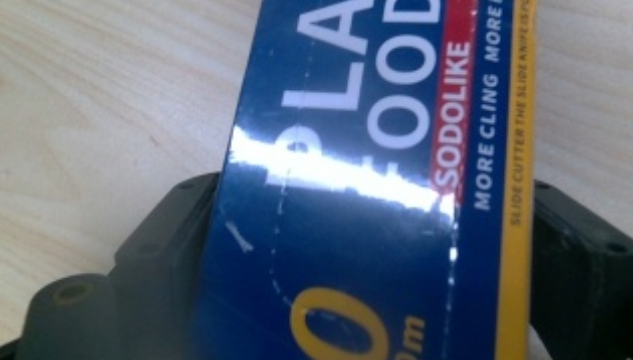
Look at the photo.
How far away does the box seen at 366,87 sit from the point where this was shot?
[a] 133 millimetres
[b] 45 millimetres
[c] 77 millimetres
c

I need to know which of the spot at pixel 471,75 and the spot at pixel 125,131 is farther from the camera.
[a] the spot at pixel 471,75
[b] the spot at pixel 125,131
b

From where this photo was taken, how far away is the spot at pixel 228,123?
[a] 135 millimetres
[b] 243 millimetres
a

